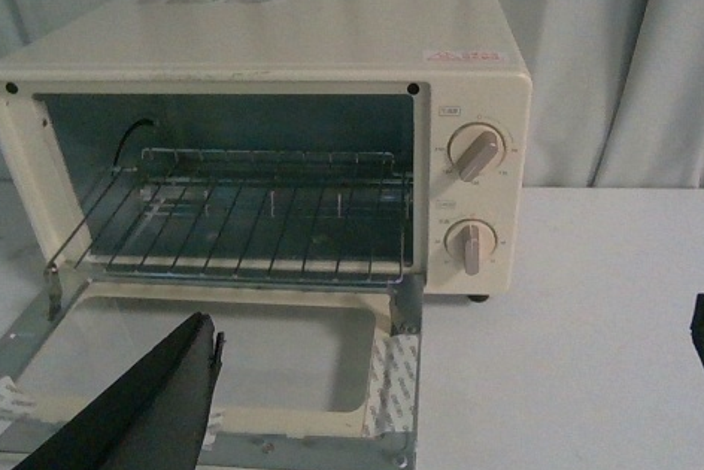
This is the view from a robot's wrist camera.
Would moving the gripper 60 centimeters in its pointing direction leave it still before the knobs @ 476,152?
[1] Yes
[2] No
2
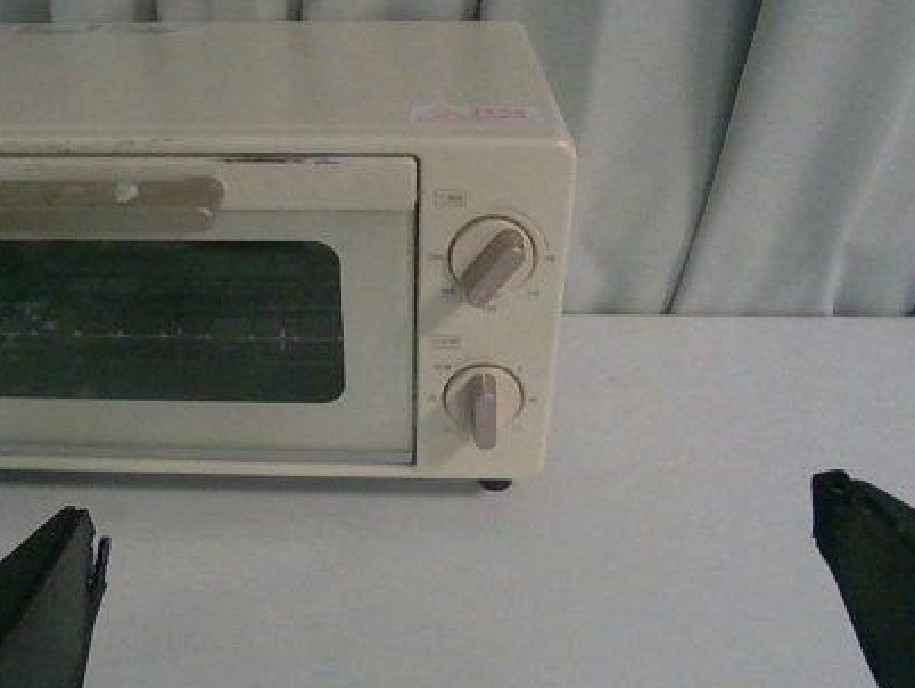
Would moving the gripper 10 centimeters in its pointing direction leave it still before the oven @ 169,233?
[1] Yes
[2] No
1
